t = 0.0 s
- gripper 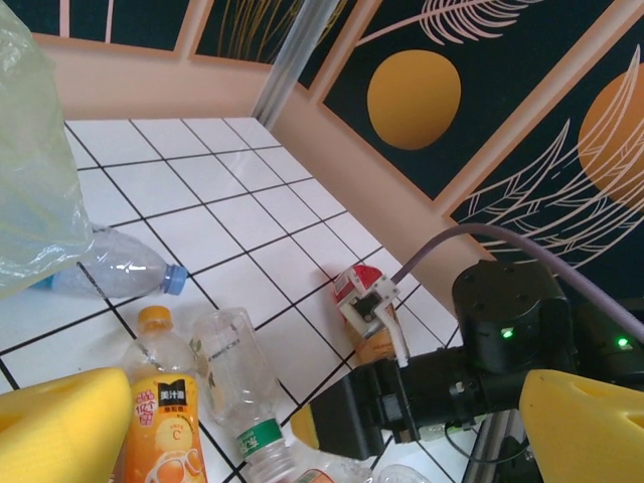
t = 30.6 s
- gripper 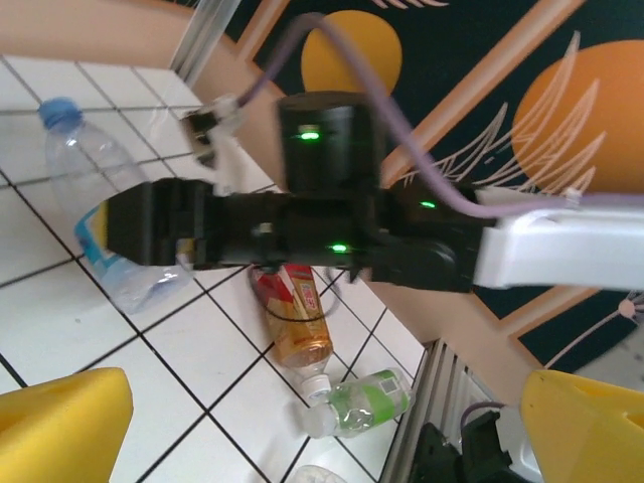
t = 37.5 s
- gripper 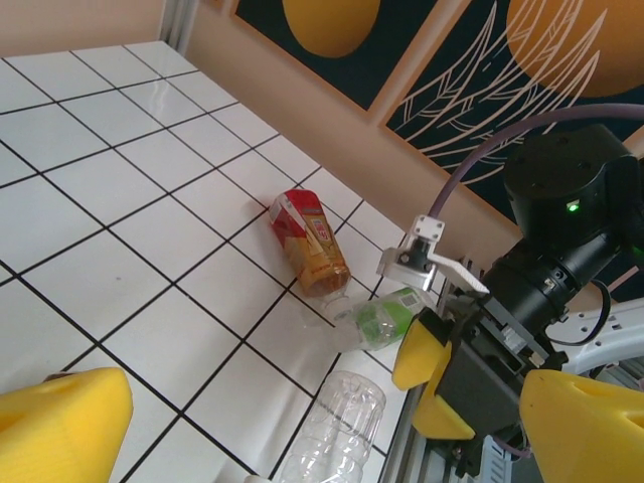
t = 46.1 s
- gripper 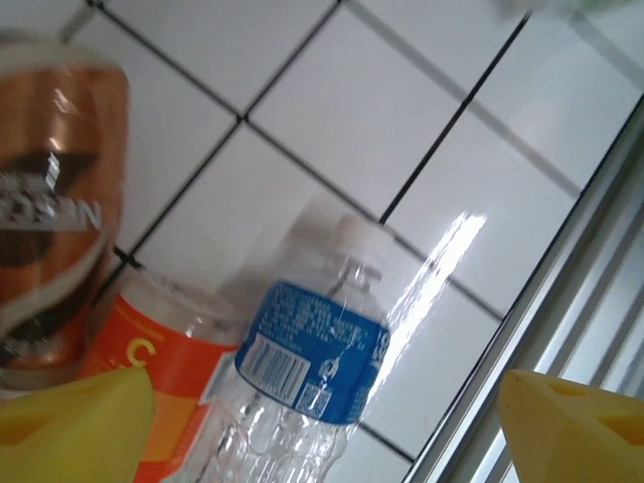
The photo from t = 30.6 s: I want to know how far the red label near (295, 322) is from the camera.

45.5 cm

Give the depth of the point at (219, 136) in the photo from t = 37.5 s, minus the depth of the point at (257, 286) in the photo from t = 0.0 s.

12.4 cm

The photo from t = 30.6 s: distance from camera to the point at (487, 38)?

57.9 cm

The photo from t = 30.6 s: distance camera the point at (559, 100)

56.8 cm

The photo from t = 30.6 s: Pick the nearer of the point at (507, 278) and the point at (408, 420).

the point at (507, 278)

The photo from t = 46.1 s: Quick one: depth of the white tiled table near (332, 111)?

23.5 cm

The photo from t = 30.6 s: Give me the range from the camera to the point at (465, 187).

29.5 cm

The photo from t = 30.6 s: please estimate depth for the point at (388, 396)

47.2 cm

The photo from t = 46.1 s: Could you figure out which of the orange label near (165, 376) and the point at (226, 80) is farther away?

the point at (226, 80)

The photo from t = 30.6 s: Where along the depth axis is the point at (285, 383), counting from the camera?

46.4 cm

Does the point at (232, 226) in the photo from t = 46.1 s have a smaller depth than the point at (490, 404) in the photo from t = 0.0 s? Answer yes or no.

yes

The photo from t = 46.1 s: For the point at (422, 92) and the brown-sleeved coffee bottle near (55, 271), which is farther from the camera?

the point at (422, 92)

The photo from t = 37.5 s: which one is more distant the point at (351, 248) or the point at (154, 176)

the point at (351, 248)

